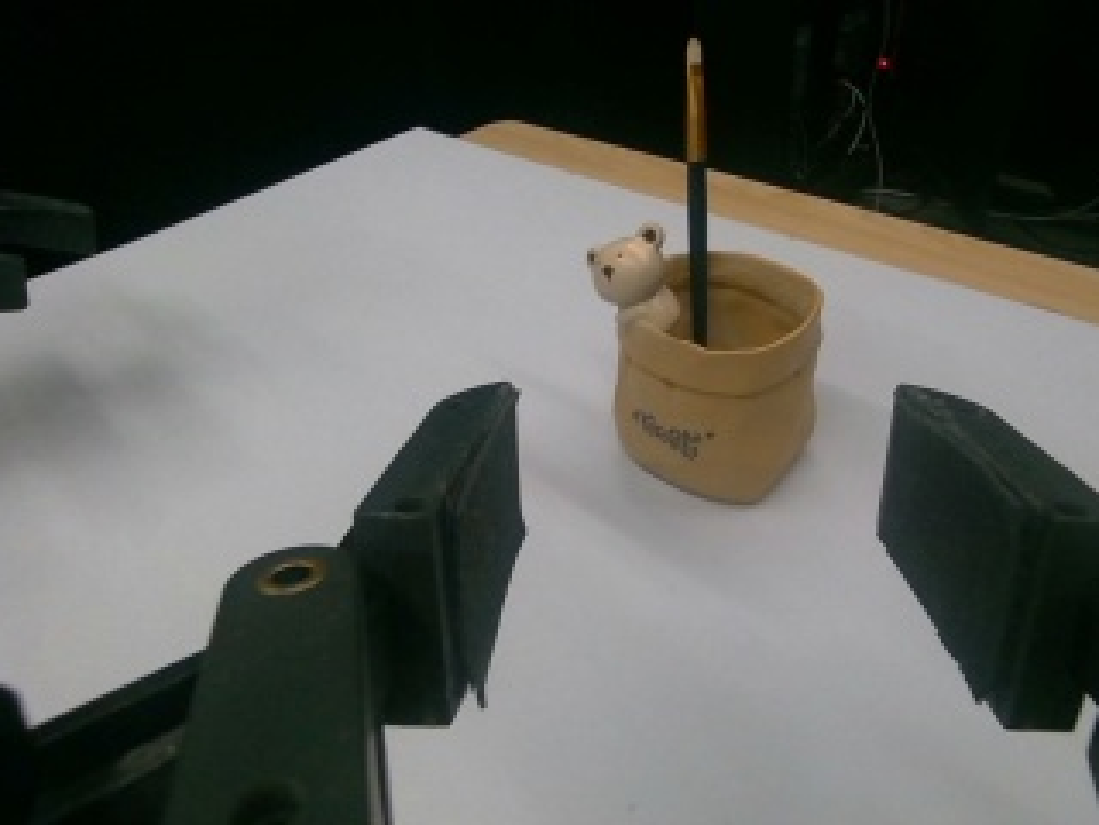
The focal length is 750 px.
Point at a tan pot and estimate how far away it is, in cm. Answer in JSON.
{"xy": [712, 403], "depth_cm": 27.1}
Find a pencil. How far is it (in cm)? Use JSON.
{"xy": [695, 142], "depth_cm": 28.6}
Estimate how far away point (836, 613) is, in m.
0.264
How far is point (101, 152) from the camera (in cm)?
77.3
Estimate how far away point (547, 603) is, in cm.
27.7
